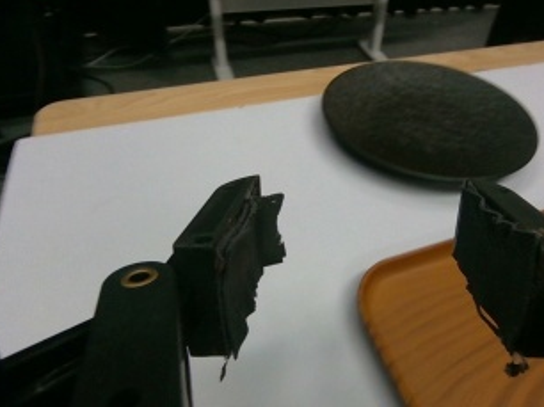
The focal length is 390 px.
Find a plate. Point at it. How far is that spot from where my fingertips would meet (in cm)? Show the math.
Where the fingertips would meet: pixel (358, 219), depth ≈ 11.4 cm
Plate: pixel (429, 121), depth ≈ 38.7 cm
Forward = object depth - fingertip depth = 38.7 - 11.4 = 27.3 cm
Right of the fingertips ≈ 9.4 cm
Down from the fingertips ≈ -8.0 cm
Straight-line distance = sqrt(forward^2 + right^2 + down^2) = sqrt(27.3^2 + 9.4^2 + (-8.0)^2) = 30.0 cm
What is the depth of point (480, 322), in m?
0.240
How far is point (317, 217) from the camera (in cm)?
29.9
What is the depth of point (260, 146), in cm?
35.8
